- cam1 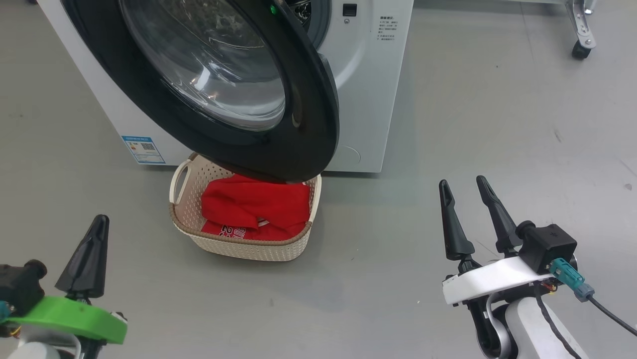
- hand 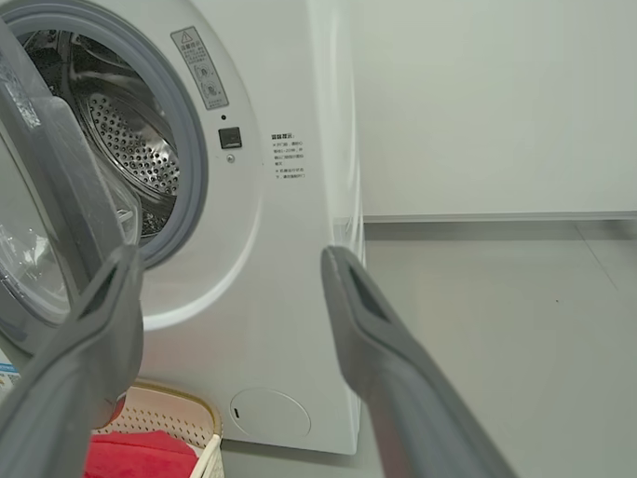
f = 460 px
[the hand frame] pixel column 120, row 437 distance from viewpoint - 573 millimetres
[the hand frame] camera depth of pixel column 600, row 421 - 697 millimetres
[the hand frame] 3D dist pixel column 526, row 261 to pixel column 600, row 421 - 411 millimetres
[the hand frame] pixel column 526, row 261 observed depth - 1055 millimetres
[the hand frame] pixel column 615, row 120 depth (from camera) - 992 millimetres
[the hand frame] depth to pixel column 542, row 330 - 866 millimetres
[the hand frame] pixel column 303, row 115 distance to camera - 408 millimetres
